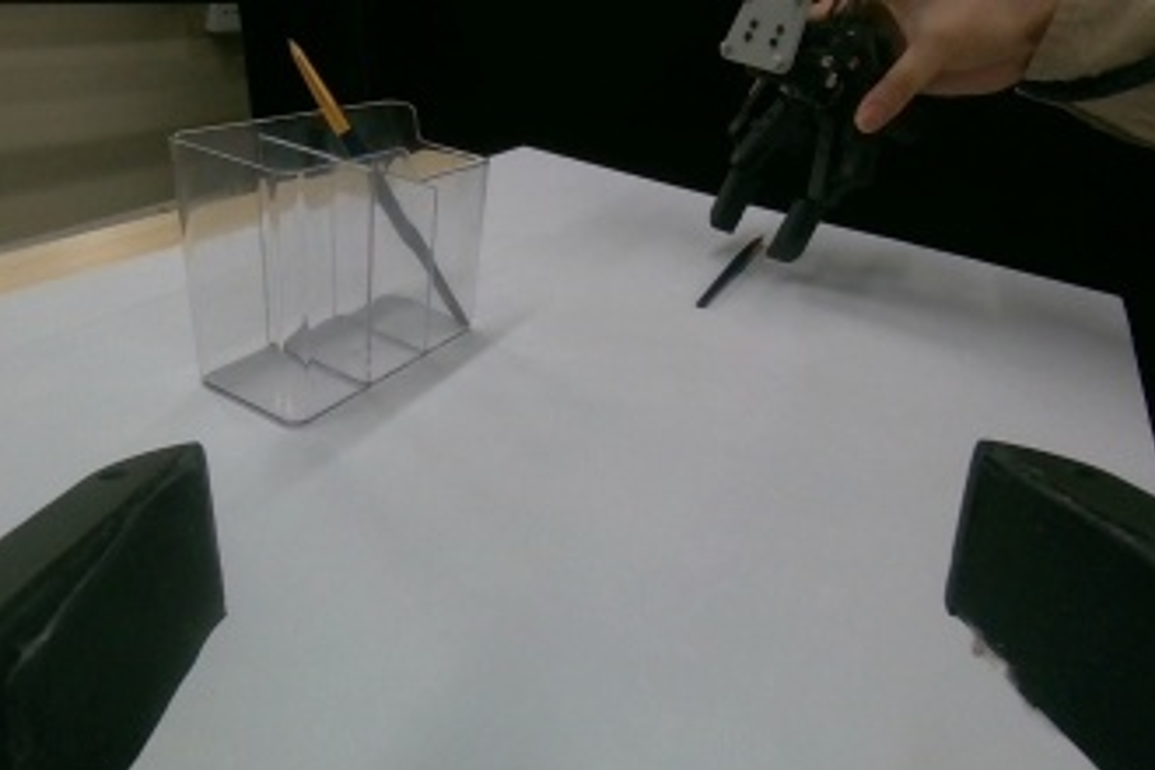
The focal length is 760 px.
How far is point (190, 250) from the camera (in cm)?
28.6
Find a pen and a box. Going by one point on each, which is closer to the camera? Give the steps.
Pen: at (334, 113), depth ≈ 32.3 cm
Box: at (330, 236), depth ≈ 27.4 cm
Compare the depths: 27.4 < 32.3
Closer to the camera: box
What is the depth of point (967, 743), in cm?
20.9
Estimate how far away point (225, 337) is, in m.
0.299
